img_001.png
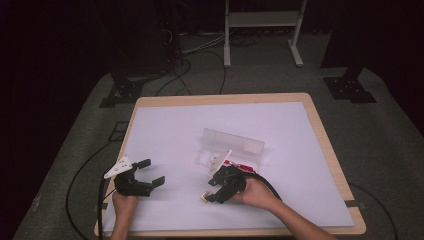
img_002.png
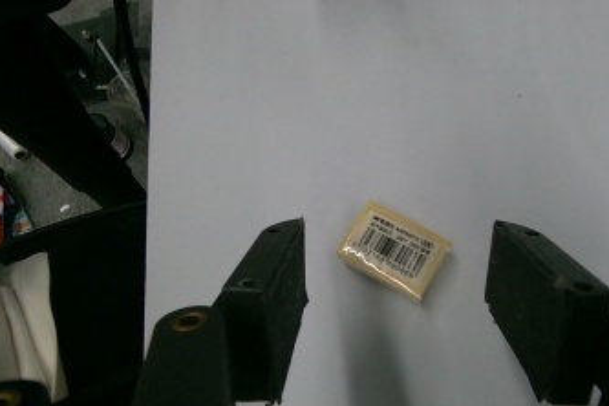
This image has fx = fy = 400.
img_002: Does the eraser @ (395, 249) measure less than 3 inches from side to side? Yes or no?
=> Yes.
